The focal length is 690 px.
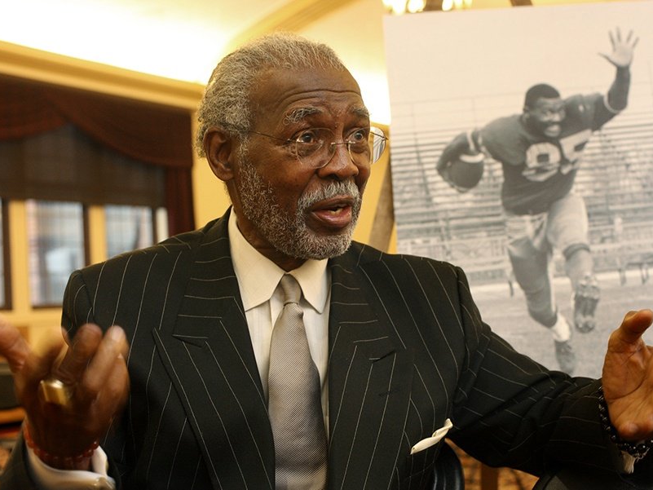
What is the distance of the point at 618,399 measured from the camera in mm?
1179

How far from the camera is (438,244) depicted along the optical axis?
6.28 feet

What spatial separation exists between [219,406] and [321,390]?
21 cm

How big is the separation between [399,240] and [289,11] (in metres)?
5.70

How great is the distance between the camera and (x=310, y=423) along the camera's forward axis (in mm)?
1326

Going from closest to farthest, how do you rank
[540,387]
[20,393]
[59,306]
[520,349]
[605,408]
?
[20,393] < [605,408] < [540,387] < [520,349] < [59,306]

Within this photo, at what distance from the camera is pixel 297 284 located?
1.48 metres

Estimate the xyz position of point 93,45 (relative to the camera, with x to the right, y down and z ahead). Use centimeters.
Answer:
(-250, -215, 743)

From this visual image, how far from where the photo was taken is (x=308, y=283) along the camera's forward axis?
4.86ft

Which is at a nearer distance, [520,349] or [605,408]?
[605,408]

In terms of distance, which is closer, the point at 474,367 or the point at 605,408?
the point at 605,408

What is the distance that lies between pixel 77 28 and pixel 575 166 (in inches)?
257

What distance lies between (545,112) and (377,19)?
575 cm

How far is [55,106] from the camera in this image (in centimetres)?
729

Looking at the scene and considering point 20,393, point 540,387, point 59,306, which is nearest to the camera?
point 20,393

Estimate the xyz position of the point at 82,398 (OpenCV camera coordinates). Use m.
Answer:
(-0.31, 0.19, 0.87)

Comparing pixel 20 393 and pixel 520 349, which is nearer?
pixel 20 393

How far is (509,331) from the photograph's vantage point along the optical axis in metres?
1.87

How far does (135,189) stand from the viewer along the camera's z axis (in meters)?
8.20

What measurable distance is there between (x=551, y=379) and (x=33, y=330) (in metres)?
6.81

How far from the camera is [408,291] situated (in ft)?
5.06

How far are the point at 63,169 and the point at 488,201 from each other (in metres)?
6.53

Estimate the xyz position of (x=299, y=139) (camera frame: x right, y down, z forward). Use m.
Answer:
(-0.06, -0.22, 1.44)
